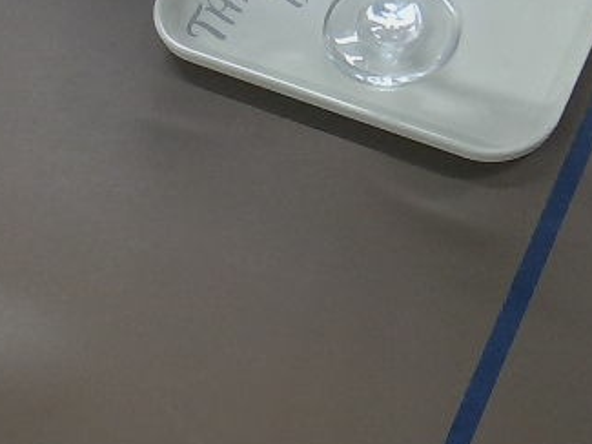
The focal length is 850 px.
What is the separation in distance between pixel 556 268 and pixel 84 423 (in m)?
0.23

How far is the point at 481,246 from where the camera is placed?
1.315 feet

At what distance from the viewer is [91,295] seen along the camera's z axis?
15.98 inches

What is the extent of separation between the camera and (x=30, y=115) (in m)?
0.46

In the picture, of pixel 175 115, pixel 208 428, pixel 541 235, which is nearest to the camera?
pixel 208 428

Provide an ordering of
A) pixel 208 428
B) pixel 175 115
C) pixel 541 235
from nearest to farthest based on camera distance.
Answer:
pixel 208 428, pixel 541 235, pixel 175 115

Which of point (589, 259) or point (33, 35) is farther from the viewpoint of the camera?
point (33, 35)

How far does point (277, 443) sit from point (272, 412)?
1.4cm

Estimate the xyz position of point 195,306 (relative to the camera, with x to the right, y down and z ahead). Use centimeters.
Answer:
(-4.8, 4.0, 39.9)

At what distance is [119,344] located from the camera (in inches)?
15.47

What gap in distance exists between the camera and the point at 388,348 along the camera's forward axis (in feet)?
1.25

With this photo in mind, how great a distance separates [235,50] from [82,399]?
0.20 m

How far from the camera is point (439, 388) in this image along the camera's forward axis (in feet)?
1.22

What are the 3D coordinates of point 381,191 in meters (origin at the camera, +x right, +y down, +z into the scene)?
(0.041, -0.014, 0.419)

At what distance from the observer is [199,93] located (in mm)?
456

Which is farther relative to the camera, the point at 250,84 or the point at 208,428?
the point at 250,84

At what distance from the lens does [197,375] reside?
0.38 metres

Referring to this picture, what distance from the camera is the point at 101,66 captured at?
47.0 cm

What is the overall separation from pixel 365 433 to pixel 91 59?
10.11 inches

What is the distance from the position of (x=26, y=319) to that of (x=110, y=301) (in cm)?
4.2

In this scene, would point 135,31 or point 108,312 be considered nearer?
point 108,312

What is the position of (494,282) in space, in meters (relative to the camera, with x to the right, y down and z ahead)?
(0.090, 0.028, 0.392)

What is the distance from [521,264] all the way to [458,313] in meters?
0.04
